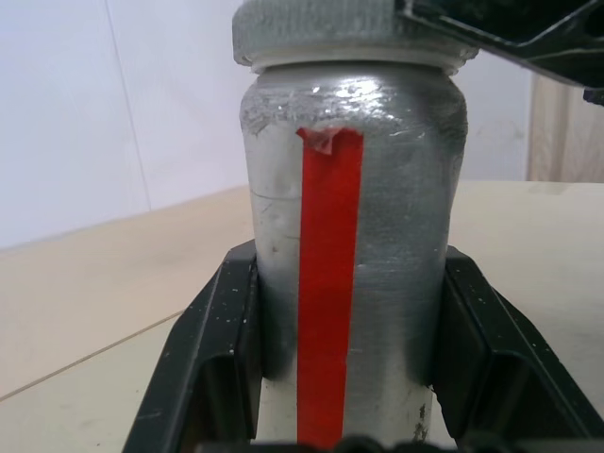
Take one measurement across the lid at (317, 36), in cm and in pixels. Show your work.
Physical size ≈ 3.6 cm
Endpoints: (232, 36), (448, 37)
Apparent size = sqrt((448 - 232)^2 + (37 - 36)^2) = 216 px
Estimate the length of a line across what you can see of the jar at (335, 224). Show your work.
Physical size ≈ 3.5 cm
Endpoints: (254, 224), (448, 224)
Apparent size = 448 - 254 = 194 px
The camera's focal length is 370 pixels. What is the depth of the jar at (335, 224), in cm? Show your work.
Depth = focal length * physical size / apparent size = 370 * 3.5 / 194 = 6.7 cm
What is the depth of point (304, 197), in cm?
6.1
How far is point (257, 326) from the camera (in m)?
0.073
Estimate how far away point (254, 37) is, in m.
0.061
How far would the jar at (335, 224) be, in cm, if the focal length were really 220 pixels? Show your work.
Depth = focal length * physical size / apparent size = 220 * 3.5 / 194 = 4.0 cm
